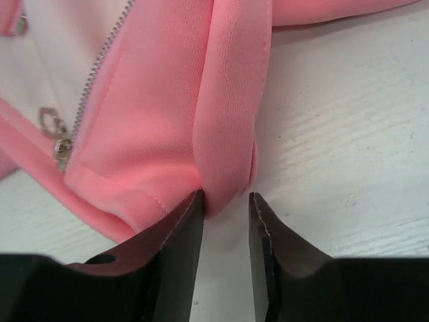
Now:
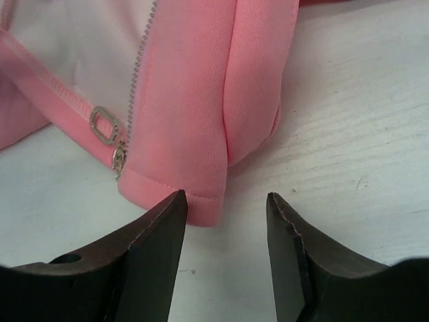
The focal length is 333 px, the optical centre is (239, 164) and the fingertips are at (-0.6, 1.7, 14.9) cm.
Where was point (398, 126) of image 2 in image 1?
[378, 145]
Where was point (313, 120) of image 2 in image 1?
[298, 145]
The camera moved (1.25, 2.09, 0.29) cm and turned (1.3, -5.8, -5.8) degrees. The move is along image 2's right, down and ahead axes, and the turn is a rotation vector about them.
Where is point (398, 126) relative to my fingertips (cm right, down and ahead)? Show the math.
Match in image 1: (378, 145)
Lens distortion: small
Corrected for the turn = (378, 145) rotated by (-1.3, 5.8, 5.8) degrees = (420, 168)
Shift in y = 168 - 126 = 42 px
Pixels from centre = 168 - 164 = 4 px
Depth = (focal length × move down - pixels from centre × move ahead) / shift = (333 × 2.09 - 4 × 0.29) / 42 = (695.97 - 1.16) / 42 = 694.81 / 42 = 16.5 cm
Right of the camera = (x - centre x) × depth / focal length = (398 - 239) × 16.5 / 333 = 7.9 cm
Down from the camera = (y - centre y) × depth / focal length = (126 - 164) × 16.5 / 333 = -1.9 cm
From the fingertips = (right, down, depth) - fingertips = (7.9, -1.9, 16.5) - (-0.6, 1.7, 14.9) = (8.5, -3.6, 1.6) cm
Between the fingers? no
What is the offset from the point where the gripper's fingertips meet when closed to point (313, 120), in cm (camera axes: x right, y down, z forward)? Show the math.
Match in image 1: (298, 145)
Lens distortion: small
Corrected for the turn = (298, 145) rotated by (-1.3, 5.8, 5.8) degrees = (335, 160)
Shift in y = 160 - 120 = 40 px
Pixels from centre = 160 - 164 = -4 px
Depth = (focal length × move down - pixels from centre × move ahead) / shift = (333 × 2.09 - (-4) × 0.29) / 40 = (695.97 - (-1.16)) / 40 = 697.13 / 40 = 17.4 cm
Right of the camera = (x - centre x) × depth / focal length = (313 - 239) × 17.4 / 333 = 3.9 cm
Down from the camera = (y - centre y) × depth / focal length = (120 - 164) × 17.4 / 333 = -2.3 cm
From the fingertips = (right, down, depth) - fingertips = (3.9, -2.3, 17.4) - (-0.6, 1.7, 14.9) = (4.5, -4.0, 2.5) cm
Between the fingers? no
